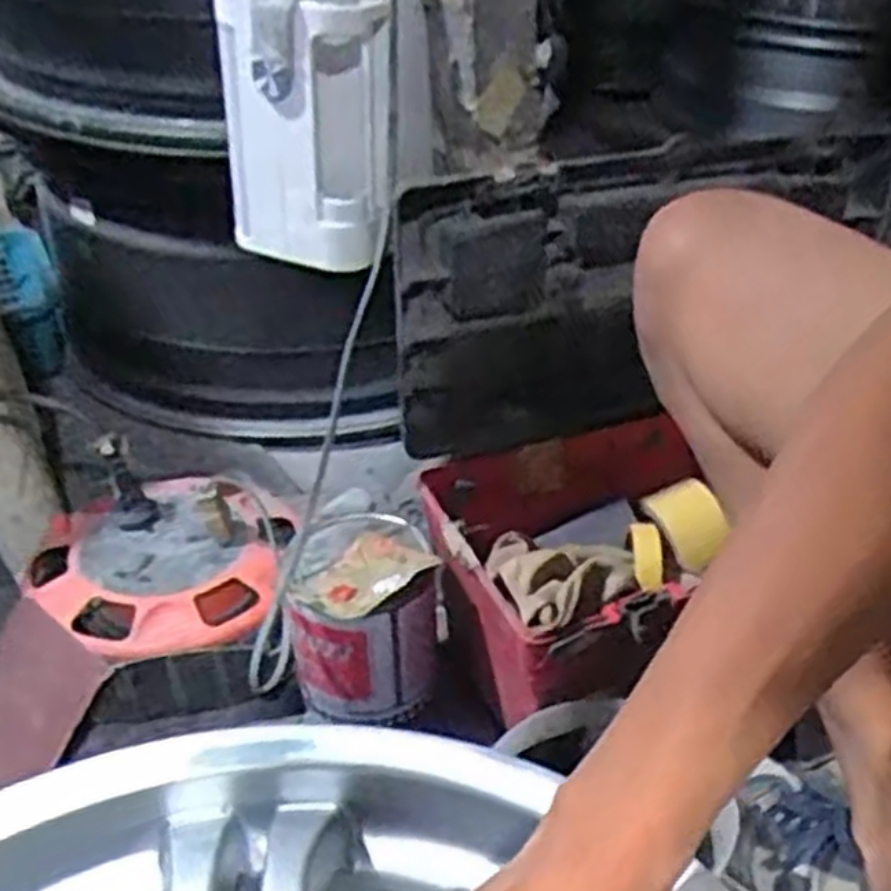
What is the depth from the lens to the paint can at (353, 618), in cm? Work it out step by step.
Edges: (365, 511), (364, 724)
True size parallel to the image plane ≈ 15.2 cm
Size in the image = √((365 − 364)² + (724 − 511)²) = 213 px
Focal length ≈ 1030 px
Depth = focal length × true size / size in the image = 1030 × 15.2 / 213 = 73.5 cm
